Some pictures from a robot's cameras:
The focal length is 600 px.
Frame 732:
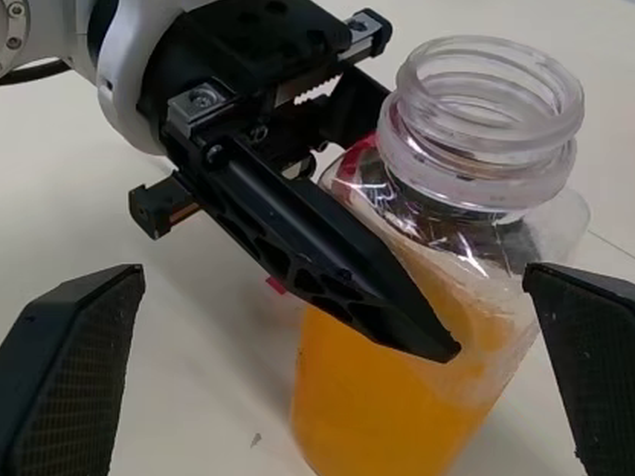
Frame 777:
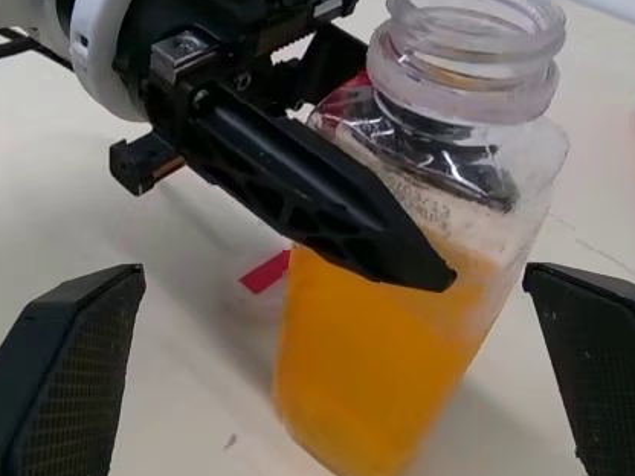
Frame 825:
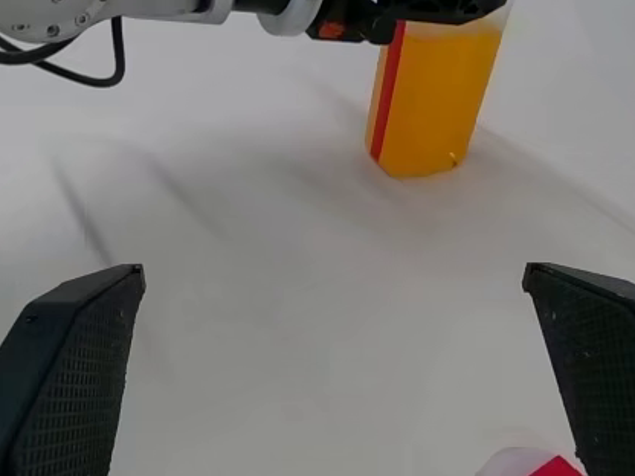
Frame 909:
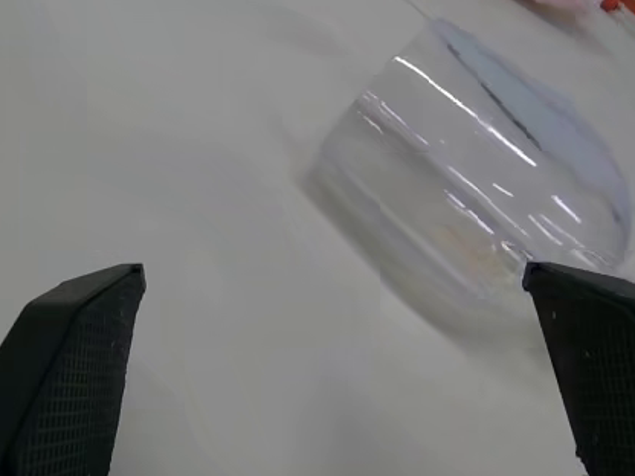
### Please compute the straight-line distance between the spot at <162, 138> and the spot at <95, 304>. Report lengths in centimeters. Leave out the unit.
11

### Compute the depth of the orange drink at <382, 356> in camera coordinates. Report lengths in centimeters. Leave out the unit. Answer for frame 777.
16

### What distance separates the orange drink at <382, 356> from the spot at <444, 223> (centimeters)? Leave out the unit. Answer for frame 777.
5

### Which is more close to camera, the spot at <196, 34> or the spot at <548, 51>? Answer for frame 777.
spot at <548, 51>

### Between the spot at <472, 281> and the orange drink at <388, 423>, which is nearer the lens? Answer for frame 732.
spot at <472, 281>

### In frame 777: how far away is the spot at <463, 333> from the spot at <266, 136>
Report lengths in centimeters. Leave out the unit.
6

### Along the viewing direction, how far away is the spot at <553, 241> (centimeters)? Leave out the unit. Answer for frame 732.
14

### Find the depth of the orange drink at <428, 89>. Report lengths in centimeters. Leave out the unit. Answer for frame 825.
31

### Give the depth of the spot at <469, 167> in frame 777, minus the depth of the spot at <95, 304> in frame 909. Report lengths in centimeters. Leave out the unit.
5

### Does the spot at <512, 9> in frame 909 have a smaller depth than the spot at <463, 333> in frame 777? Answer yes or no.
No

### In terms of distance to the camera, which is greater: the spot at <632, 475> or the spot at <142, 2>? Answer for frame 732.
spot at <142, 2>

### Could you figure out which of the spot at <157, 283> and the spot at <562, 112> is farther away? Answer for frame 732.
spot at <157, 283>

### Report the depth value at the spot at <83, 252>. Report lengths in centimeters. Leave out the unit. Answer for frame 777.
26

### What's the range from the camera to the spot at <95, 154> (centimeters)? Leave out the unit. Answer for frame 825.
34

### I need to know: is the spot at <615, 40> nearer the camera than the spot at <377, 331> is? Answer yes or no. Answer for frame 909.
No

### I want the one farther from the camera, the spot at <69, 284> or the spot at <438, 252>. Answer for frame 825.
spot at <438, 252>

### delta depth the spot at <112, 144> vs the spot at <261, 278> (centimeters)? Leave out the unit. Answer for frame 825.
7

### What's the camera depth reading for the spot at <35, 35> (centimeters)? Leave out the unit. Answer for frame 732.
18

